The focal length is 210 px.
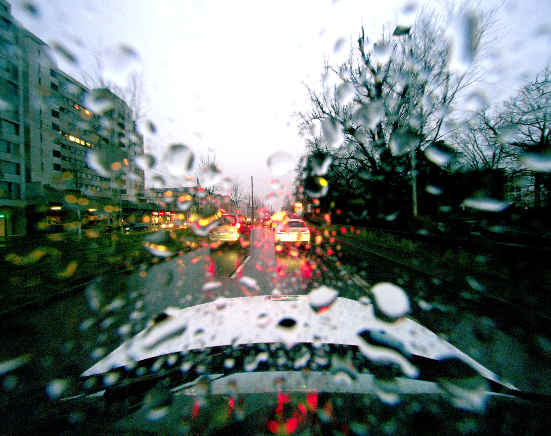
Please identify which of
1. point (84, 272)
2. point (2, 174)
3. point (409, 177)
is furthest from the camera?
point (2, 174)

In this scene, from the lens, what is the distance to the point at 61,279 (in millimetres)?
4827

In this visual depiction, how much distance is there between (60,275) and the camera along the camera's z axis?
523 cm

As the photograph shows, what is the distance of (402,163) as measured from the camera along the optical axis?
11.8 m

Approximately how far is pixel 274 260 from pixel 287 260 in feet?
2.07

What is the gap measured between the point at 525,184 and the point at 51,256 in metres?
17.4

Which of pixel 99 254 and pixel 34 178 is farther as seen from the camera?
pixel 34 178

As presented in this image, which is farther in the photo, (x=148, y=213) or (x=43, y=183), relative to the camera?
(x=148, y=213)

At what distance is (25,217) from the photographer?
30487 millimetres

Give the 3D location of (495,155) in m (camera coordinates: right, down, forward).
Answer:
(35.48, -9.95, 33.89)

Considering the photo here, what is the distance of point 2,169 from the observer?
27.9 meters

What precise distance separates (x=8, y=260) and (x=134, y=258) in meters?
4.45

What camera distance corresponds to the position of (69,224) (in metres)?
37.5

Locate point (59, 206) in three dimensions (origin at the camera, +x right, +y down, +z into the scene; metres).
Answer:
(-40.03, -1.87, 37.57)

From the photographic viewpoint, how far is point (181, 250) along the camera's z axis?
903 cm

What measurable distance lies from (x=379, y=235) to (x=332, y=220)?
1469 cm

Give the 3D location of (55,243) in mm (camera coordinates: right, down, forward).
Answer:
(-14804, 1751, 13635)

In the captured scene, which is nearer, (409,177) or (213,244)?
(213,244)

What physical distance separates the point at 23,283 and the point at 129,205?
5379cm

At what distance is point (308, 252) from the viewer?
9.78 meters

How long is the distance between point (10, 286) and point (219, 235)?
6.75 meters

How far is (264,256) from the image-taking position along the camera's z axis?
9.75 meters

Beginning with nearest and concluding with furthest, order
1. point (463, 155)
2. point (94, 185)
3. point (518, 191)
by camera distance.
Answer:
1. point (518, 191)
2. point (463, 155)
3. point (94, 185)
